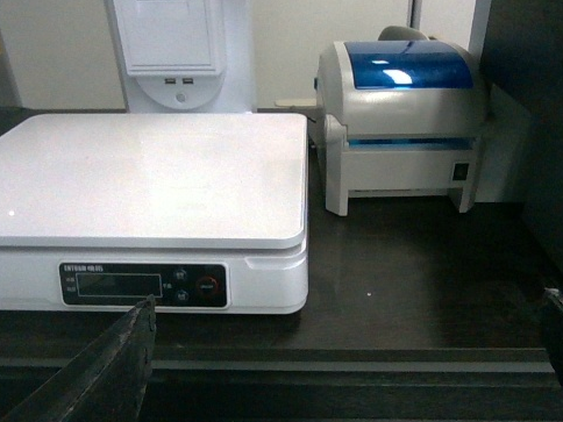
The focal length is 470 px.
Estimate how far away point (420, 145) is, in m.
0.511
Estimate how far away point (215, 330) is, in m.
0.393
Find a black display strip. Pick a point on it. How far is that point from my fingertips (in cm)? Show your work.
Where the fingertips would meet: at (341, 314), depth ≈ 10.1 cm
Black display strip: at (88, 284), depth ≈ 36.7 cm
Forward = object depth − fingertip depth = 36.7 − 10.1 = 26.6 cm
Right of the fingertips ≈ -17.3 cm
Down from the fingertips ≈ 3.6 cm
Distance = √(forward² + right² + down²) = √(26.6² + (-17.3)² + 3.6²) = 31.9 cm
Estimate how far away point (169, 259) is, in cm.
36.1
